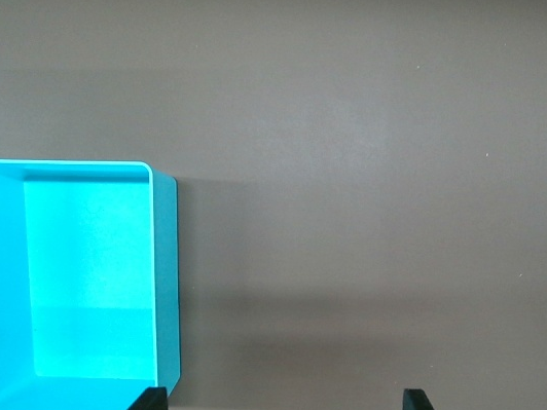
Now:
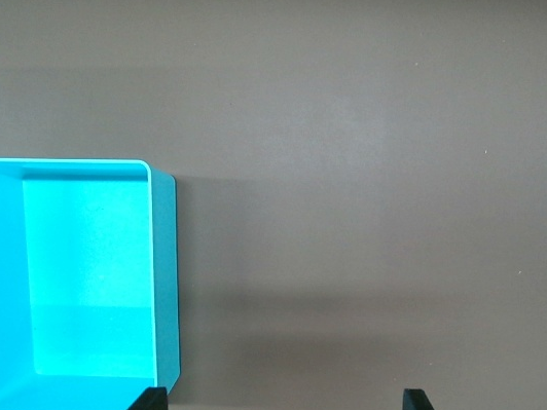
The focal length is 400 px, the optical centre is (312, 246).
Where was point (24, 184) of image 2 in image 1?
[25, 185]
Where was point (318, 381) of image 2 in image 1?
[319, 383]
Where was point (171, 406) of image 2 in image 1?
[171, 408]
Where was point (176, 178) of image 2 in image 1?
[177, 180]
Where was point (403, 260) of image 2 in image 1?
[404, 262]
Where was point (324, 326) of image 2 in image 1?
[325, 328]
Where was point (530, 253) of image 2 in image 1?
[530, 255]
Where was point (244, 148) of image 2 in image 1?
[245, 150]
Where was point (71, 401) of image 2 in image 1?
[72, 403]
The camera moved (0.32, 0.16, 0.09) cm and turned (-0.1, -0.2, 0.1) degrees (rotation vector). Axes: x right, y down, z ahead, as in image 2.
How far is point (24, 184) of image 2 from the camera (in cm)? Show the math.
In image 1: (25, 185)
Lens distortion: small
With the camera's turn undone = (25, 185) rotated by (0.1, 0.2, -0.1) degrees = (27, 185)
Disparity in x = 27 - 24 = 3 px, too small to triangulate
Depth by eye ≈ 56.8 cm
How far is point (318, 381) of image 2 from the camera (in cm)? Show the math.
In image 1: (319, 383)
Lens distortion: small
With the camera's turn undone = (319, 383) rotated by (0.1, 0.2, -0.1) degrees = (321, 382)
Disparity in x = 321 - 318 = 3 px, too small to triangulate
Depth by eye ≈ 58.9 cm
